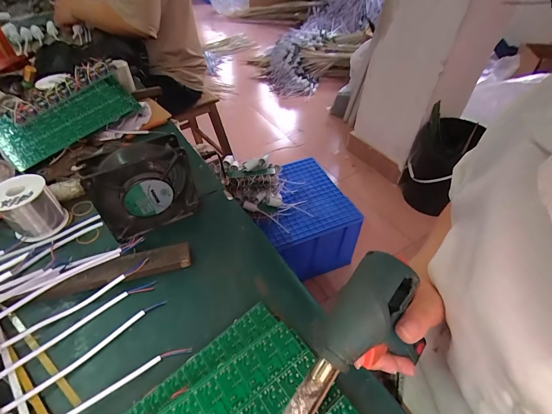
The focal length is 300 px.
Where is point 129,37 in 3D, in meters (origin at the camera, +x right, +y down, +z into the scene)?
(-0.428, -0.497, 0.888)

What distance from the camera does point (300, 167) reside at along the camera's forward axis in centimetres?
126.7

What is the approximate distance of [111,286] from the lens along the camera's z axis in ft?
1.186

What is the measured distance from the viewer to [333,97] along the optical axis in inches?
95.79

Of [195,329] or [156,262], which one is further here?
[156,262]

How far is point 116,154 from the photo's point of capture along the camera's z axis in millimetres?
385

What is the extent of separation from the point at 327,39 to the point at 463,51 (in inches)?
62.40

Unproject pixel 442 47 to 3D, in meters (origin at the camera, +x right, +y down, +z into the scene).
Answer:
(0.601, -0.575, 1.099)

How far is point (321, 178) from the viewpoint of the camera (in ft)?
4.088

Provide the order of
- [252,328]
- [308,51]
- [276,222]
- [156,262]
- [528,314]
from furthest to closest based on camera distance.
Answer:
1. [308,51]
2. [276,222]
3. [156,262]
4. [252,328]
5. [528,314]

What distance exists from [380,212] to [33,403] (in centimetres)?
156.7

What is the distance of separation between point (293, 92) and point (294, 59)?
250 mm

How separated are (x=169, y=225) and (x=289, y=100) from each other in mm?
2118

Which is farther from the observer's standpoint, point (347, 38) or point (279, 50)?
point (347, 38)

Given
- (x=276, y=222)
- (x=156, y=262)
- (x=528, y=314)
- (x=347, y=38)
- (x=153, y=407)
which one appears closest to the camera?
(x=528, y=314)

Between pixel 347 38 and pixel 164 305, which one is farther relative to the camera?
pixel 347 38

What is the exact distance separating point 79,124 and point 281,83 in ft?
6.790

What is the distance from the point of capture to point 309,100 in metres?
2.261

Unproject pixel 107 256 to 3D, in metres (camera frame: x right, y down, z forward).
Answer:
(-0.211, 0.061, 0.379)

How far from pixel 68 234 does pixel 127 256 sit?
0.110m

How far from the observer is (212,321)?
35.3 cm

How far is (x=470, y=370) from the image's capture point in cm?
22.5

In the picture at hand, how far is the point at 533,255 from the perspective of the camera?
203mm
